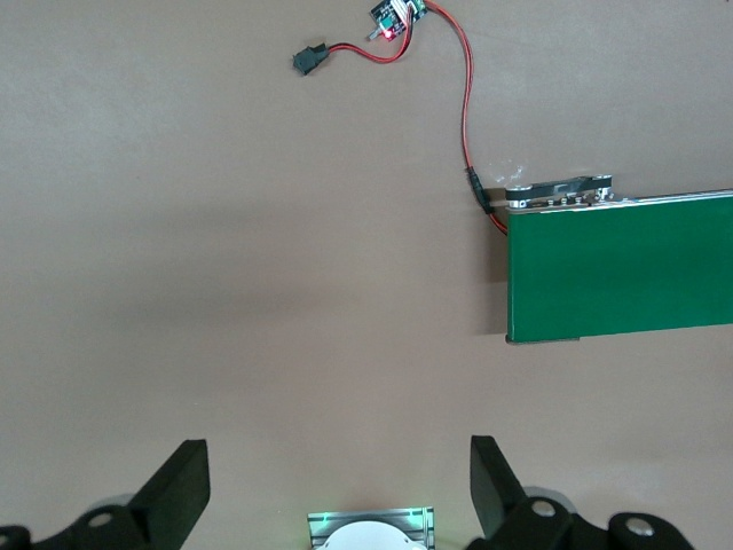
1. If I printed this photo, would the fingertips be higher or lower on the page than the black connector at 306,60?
lower
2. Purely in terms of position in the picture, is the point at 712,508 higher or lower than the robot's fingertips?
lower
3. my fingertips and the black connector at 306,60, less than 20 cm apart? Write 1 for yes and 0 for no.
0
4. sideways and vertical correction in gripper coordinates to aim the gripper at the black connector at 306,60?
5.7 cm to the left, then 26.6 cm up
